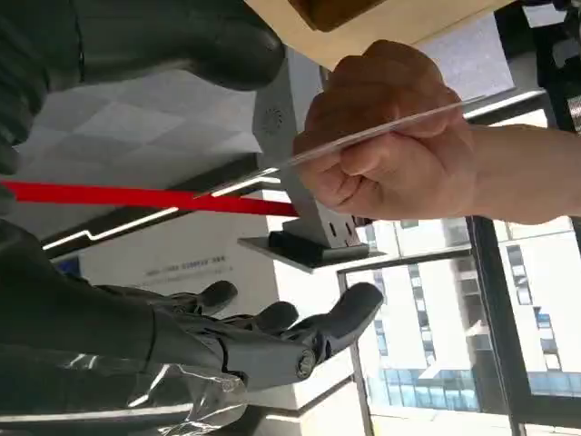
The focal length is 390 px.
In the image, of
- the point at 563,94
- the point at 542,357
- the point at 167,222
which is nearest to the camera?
the point at 563,94

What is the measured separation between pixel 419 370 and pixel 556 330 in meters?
1.078

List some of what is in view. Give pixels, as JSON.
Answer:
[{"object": "card", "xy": [369, 133]}]

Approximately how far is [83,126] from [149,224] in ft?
5.756

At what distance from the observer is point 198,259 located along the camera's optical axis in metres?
3.424

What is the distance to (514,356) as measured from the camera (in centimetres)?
282.7

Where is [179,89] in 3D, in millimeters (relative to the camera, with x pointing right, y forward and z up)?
(-582, 2034, 670)

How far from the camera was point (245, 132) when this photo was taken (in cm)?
271.9

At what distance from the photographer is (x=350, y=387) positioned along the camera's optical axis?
134.91 inches

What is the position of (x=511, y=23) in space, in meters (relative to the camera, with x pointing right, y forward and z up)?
(0.454, 0.815, 0.401)

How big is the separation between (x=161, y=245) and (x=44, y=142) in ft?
5.073

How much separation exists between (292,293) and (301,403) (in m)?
0.814

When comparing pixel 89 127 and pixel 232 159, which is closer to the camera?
pixel 89 127

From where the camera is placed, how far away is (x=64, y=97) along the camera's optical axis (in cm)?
192.4

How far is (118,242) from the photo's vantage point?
4008mm

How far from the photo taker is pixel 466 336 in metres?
3.132

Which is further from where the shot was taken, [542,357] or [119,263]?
[119,263]

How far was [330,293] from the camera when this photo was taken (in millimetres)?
3505
